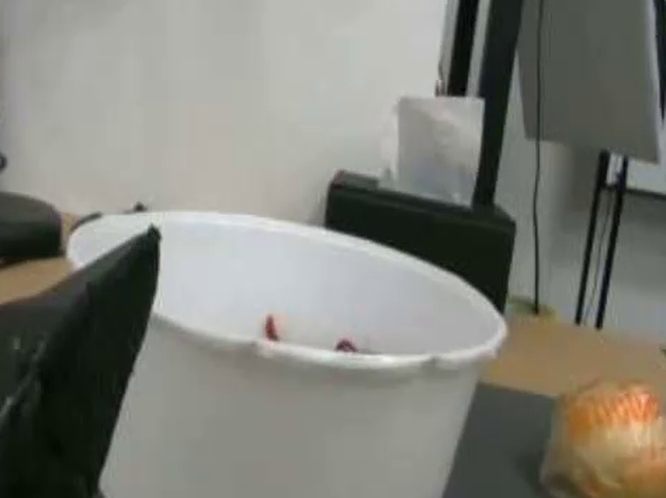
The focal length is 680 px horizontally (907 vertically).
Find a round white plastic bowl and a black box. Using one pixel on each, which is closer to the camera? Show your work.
Round white plastic bowl: pixel (270, 462), depth ≈ 28.7 cm
Black box: pixel (467, 240), depth ≈ 71.8 cm
Compare the depths: 28.7 < 71.8
Answer: round white plastic bowl
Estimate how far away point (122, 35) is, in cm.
82.7
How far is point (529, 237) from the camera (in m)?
3.023
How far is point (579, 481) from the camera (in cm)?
41.3
